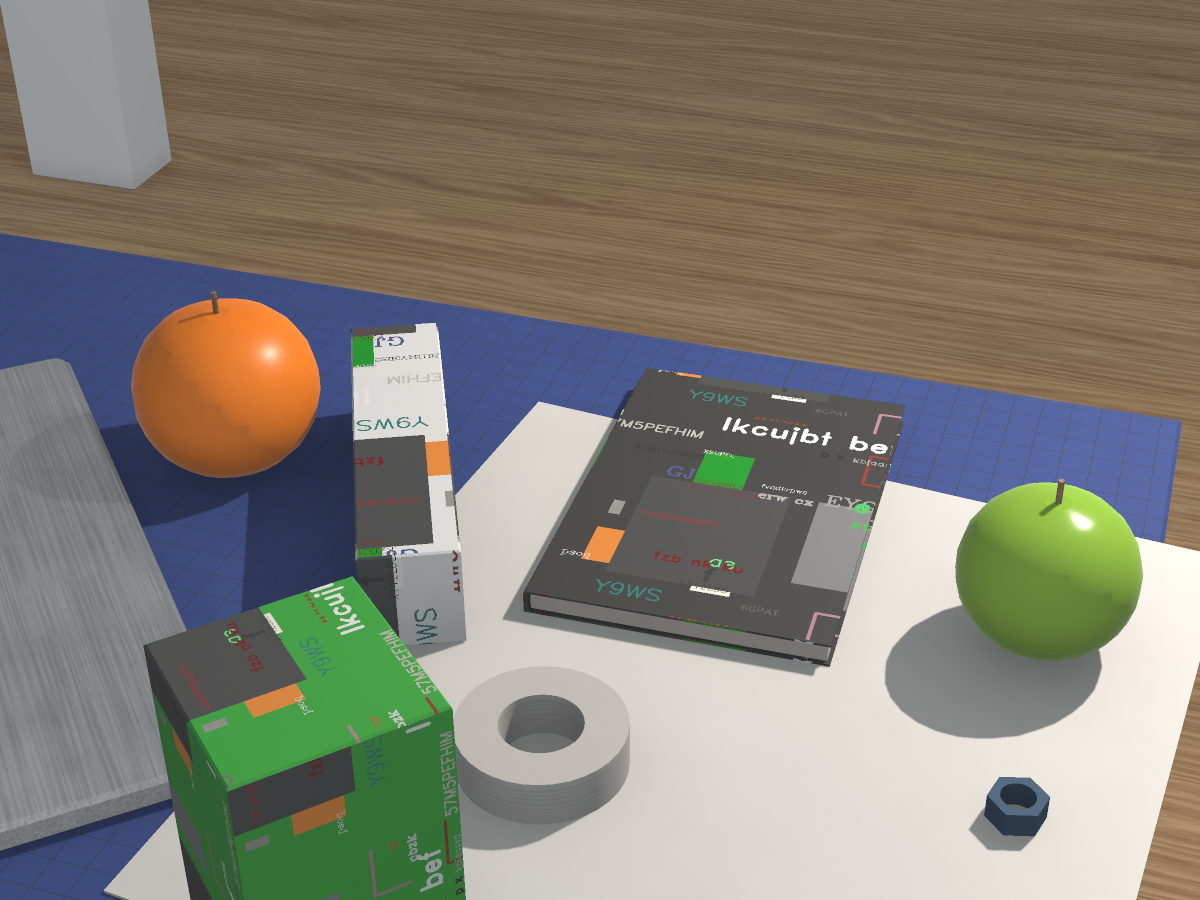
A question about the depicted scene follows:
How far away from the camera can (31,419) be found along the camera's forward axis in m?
0.868

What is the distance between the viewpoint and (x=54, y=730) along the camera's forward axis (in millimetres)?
686

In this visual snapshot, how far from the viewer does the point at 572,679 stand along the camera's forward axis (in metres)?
0.697

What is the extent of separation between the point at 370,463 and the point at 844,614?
0.206 metres

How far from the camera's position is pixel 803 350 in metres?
2.541

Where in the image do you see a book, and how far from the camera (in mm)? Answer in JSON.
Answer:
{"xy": [723, 516], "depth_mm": 799}

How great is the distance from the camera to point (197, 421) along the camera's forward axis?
2.635ft

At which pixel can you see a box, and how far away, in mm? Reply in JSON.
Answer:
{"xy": [405, 484], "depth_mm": 760}

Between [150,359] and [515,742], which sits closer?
[515,742]

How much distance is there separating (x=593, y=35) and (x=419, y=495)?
292.1 centimetres

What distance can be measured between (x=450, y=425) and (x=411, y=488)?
131 millimetres

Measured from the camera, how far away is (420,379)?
83.0cm

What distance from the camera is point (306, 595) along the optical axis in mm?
580

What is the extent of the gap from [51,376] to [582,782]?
0.391m

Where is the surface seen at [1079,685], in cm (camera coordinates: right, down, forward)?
(18.7, 9.2, 72.0)

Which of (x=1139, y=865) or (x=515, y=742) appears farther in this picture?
(x=515, y=742)

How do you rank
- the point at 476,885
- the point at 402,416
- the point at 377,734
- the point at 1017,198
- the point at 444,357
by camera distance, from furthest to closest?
the point at 1017,198 → the point at 444,357 → the point at 402,416 → the point at 476,885 → the point at 377,734

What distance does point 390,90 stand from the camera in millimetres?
3336

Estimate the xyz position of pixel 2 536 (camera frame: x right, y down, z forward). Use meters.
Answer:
(-0.255, 0.037, 0.790)
